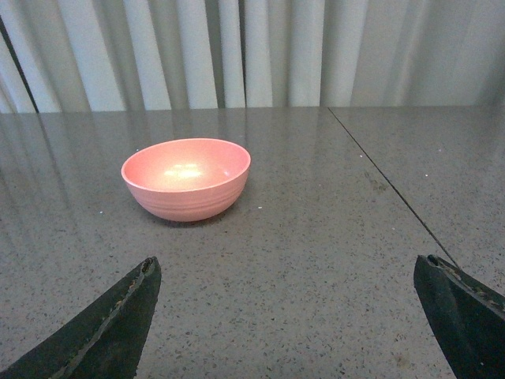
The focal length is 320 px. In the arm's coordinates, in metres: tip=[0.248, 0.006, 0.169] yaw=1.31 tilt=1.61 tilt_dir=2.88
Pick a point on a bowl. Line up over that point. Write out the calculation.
Bowl: pixel (188, 179)
Spot straight below the gripper: below the picture
Gap right in the picture: about -0.097 m
Gap up in the picture: about 0.290 m
Picture right, in the arm's axes = (cos(yaw), sin(yaw)) = (cos(1.31), sin(1.31)) = (0.258, 0.966)
Picture up, in the arm's axes = (-sin(yaw), cos(yaw)) = (-0.966, 0.258)
Move = gap right * picture right + gap up * picture up = -0.097 * (0.258, 0.966) + 0.290 * (-0.966, 0.258) = (-0.305, -0.019) m
New position = tip + move = (0.248, 0.006) + (-0.305, -0.019) = (-0.057, -0.013) m
Length of the move = sqrt((-0.305)^2 + (-0.019)^2) = 0.306 m
Lined up before moving (within 0.02 m)? 0.306 >= 0.02, so no
